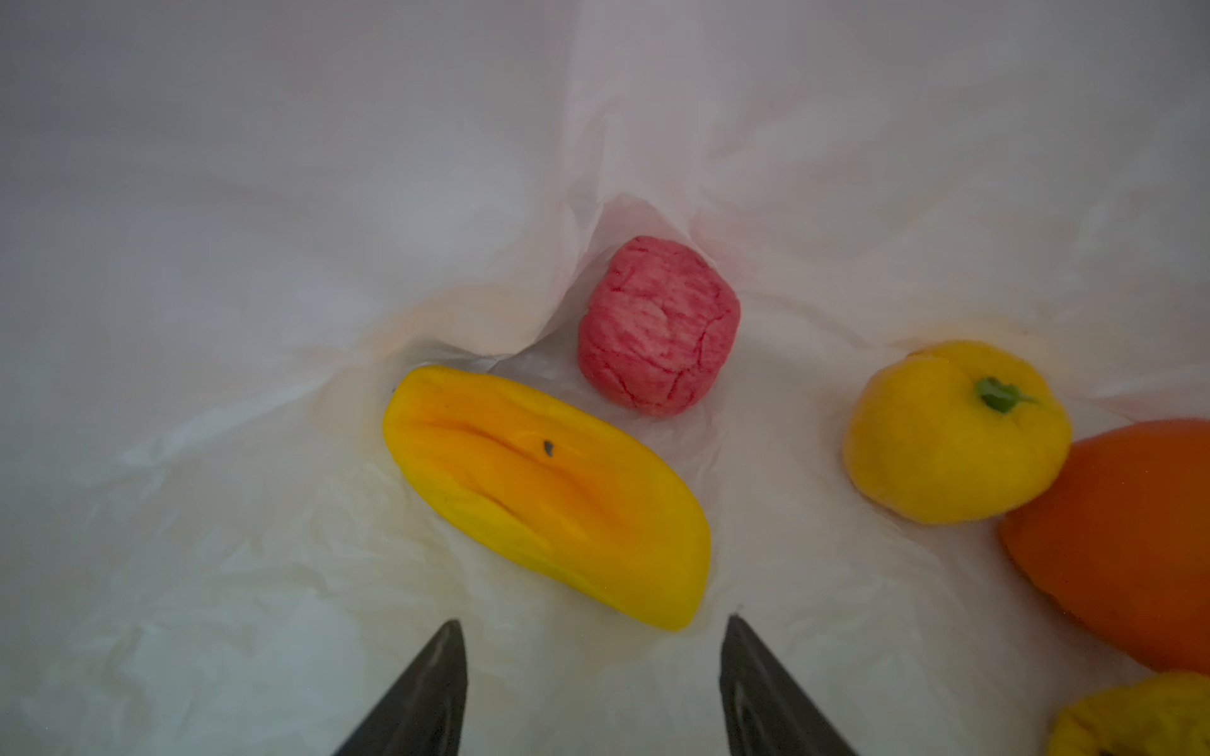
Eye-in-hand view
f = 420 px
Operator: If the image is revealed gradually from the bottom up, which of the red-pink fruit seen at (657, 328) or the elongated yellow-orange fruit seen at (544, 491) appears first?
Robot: the elongated yellow-orange fruit
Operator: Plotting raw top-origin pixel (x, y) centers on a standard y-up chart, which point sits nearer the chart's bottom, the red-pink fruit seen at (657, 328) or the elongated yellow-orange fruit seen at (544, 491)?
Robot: the red-pink fruit
